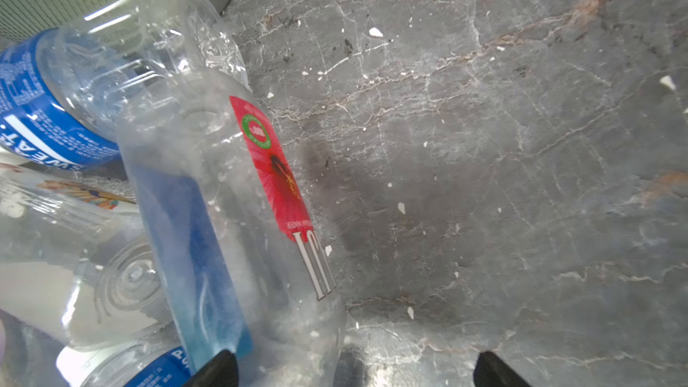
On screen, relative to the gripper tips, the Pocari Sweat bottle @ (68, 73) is higher.
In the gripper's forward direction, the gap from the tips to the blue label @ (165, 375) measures 2 centimeters.
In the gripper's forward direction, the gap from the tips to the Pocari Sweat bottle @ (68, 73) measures 8 centimeters.
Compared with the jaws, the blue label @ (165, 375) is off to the left.
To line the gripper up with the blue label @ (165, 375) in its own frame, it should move 9 centimeters to the left and 4 centimeters down.
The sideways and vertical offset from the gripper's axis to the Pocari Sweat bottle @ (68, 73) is 14 centimeters to the left and 9 centimeters up.
